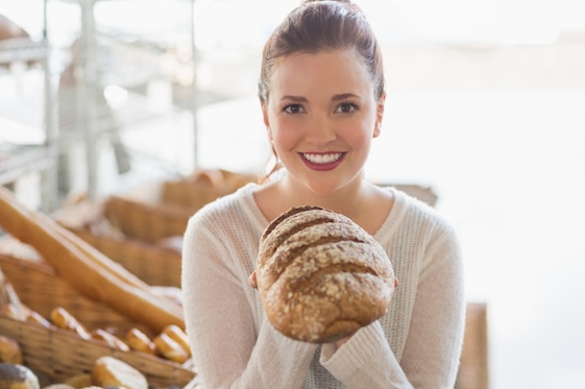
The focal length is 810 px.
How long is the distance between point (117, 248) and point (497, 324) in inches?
70.0

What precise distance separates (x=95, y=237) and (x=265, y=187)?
1322 millimetres

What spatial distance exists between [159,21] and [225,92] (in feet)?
2.18

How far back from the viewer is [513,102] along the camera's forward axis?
26.5 ft

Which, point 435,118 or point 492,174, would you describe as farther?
point 435,118

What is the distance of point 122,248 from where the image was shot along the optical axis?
2378mm

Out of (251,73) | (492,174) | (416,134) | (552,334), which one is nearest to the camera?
(552,334)

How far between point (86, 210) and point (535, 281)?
219cm

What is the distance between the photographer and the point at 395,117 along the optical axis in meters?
7.56

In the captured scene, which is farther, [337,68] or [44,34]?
[44,34]

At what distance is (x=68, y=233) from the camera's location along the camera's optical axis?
2029 mm

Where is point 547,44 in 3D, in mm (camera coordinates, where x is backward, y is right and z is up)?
(-8196, 2570, 1511)

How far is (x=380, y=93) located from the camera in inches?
42.9

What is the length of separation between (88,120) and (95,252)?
95cm

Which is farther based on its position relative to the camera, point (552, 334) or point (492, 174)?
point (492, 174)

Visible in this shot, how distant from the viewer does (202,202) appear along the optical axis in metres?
3.04

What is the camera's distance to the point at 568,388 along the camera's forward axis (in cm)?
290

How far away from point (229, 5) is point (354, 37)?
3.58 meters

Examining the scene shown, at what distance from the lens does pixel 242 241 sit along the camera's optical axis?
1.16 metres

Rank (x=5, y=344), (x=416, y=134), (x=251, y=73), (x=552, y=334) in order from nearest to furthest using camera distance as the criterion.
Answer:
(x=5, y=344)
(x=552, y=334)
(x=251, y=73)
(x=416, y=134)

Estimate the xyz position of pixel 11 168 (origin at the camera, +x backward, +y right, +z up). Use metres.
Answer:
(-2.45, -0.85, 0.08)

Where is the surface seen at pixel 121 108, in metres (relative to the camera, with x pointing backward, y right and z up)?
(-3.35, -0.71, 0.35)

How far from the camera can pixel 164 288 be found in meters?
2.17
